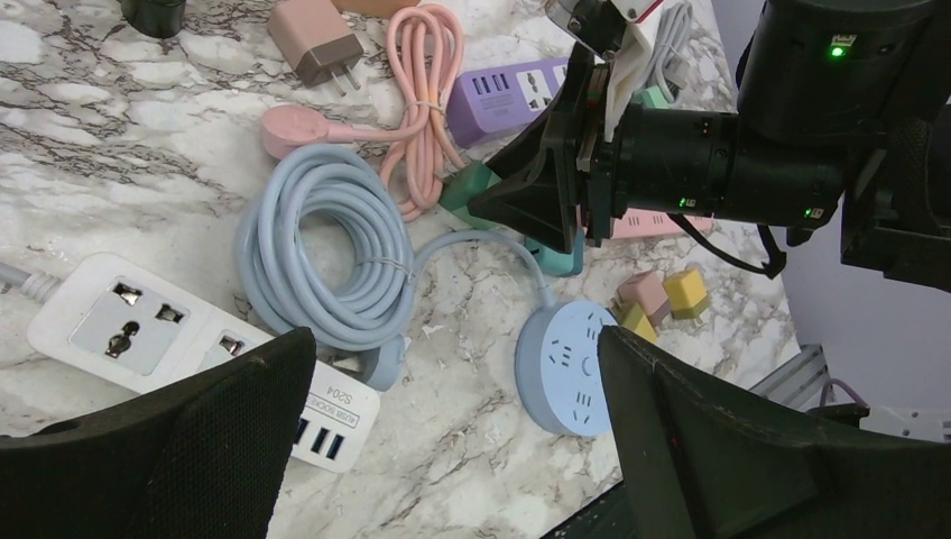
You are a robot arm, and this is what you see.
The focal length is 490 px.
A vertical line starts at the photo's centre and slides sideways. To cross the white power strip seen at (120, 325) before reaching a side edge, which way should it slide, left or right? left
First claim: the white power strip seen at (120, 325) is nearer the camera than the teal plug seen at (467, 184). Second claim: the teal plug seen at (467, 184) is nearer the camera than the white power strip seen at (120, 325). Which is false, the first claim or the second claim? the second claim
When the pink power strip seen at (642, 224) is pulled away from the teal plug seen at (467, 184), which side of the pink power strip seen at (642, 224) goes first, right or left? right
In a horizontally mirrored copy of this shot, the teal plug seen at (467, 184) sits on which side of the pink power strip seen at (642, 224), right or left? right
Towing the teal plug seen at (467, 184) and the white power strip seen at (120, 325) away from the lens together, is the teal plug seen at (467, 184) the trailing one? no
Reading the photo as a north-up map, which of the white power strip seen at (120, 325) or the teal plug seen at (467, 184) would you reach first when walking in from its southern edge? the white power strip
